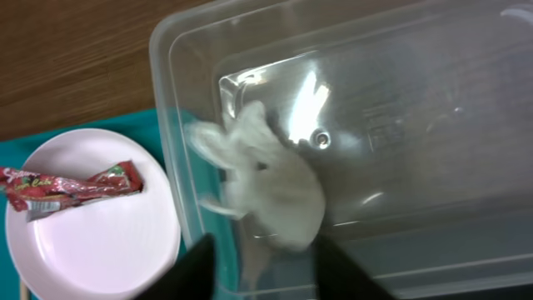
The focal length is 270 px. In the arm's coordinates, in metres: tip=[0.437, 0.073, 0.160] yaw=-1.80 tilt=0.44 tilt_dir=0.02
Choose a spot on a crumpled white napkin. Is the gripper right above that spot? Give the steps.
Crumpled white napkin: pixel (271, 187)
Spot straight below the gripper: (283, 189)
Gap right in the image ≈ -0.011 m
Gap up in the image ≈ 0.002 m
Image right, in the arm's axes = (cos(yaw), sin(yaw)) = (cos(-1.80), sin(-1.80)) = (-0.227, -0.974)
Image up, in the arm's axes = (-sin(yaw), cos(yaw)) = (0.974, -0.227)
Move = gap right × image right + gap up × image up = -0.011 × (-0.227, -0.974) + 0.002 × (0.974, -0.227) = (0.004, 0.010) m
New position = tip + move = (0.437, 0.073) + (0.004, 0.010) = (0.441, 0.083) m
Length of the move = √(0.004² + 0.010²) = 0.011 m
Lined up (within 0.02 m)? 0.011 < 0.02, so yes
